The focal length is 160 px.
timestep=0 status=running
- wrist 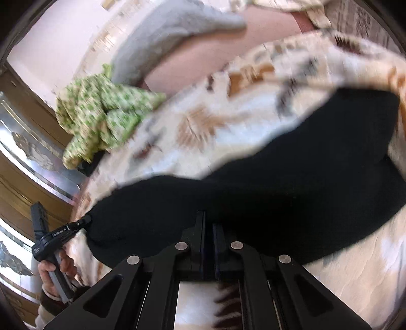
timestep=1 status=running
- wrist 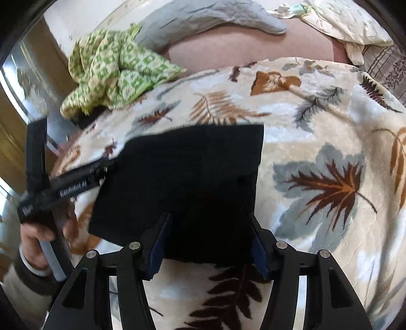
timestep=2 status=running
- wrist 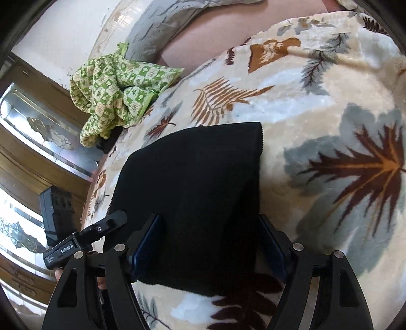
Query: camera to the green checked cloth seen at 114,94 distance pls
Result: I'd say 18.0 inches.
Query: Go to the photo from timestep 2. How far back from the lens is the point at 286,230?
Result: 3.8 inches or so.
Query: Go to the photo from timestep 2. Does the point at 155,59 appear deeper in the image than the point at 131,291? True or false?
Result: True.
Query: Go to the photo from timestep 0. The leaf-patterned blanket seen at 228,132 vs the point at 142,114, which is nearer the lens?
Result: The leaf-patterned blanket seen at 228,132 is closer to the camera.
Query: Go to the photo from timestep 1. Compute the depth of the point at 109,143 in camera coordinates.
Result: I'd estimate 14.4 inches.
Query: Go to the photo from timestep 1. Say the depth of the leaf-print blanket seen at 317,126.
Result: Looks like 7.5 inches.
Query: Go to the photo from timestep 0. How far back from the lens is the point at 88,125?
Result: I'd estimate 17.8 inches.
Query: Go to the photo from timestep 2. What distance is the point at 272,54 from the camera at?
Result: Somewhere near 8.0 inches.
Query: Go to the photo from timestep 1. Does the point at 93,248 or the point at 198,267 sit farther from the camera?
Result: The point at 93,248.
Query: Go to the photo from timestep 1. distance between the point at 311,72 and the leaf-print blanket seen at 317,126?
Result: 9.0 inches
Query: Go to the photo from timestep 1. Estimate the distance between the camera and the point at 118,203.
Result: Around 6.4 inches.
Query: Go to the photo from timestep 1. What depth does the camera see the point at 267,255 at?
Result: The depth is 2.8 inches.
